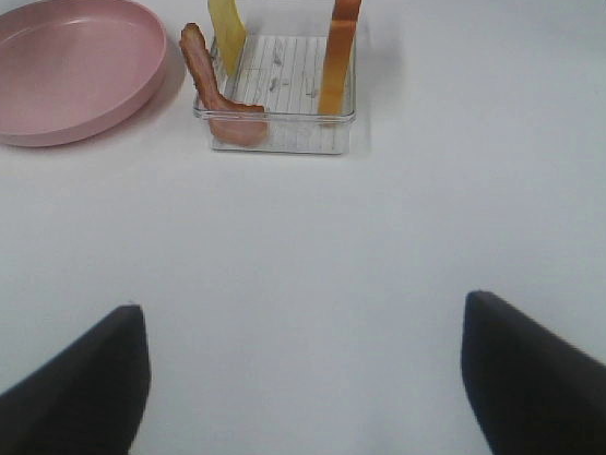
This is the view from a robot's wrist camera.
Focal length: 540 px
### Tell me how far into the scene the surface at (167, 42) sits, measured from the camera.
Roughly 22.4 inches.

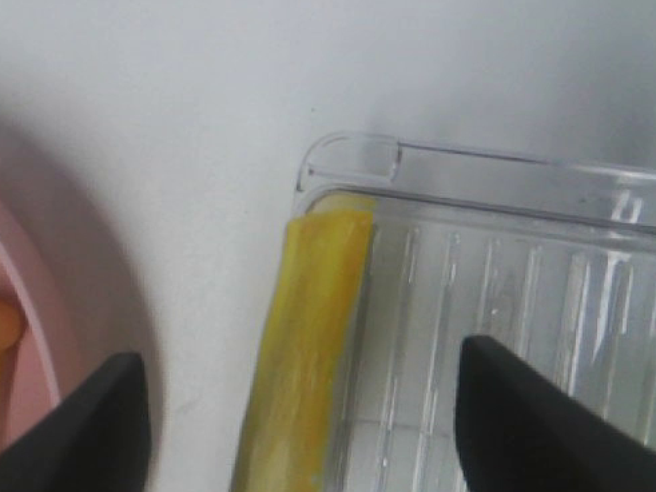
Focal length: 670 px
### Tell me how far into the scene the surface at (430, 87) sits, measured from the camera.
Roughly 7.3 inches.

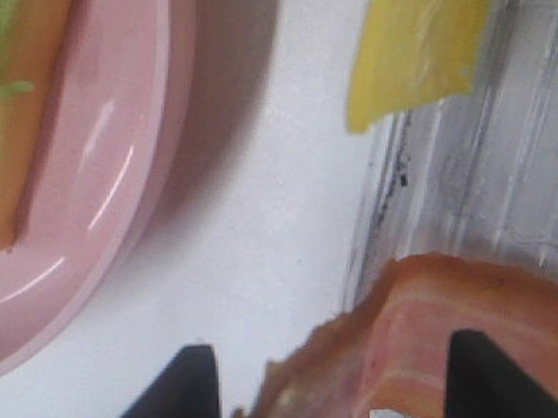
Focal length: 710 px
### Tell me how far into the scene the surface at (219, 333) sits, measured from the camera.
Roughly 7.7 inches.

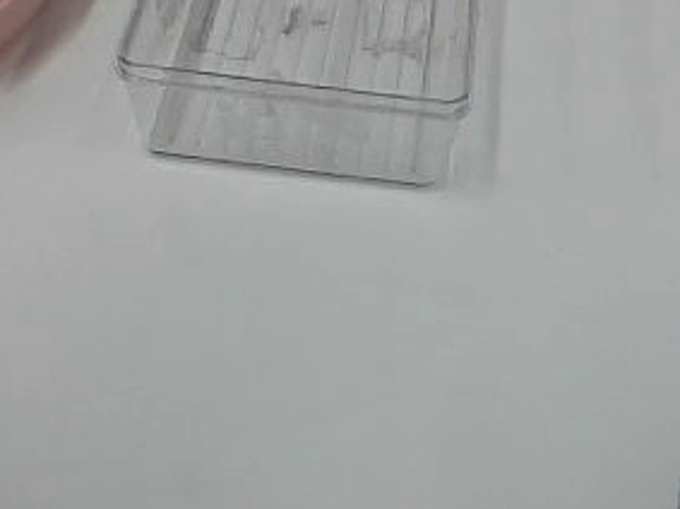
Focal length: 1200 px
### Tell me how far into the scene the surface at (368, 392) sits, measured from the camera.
Roughly 16.2 inches.

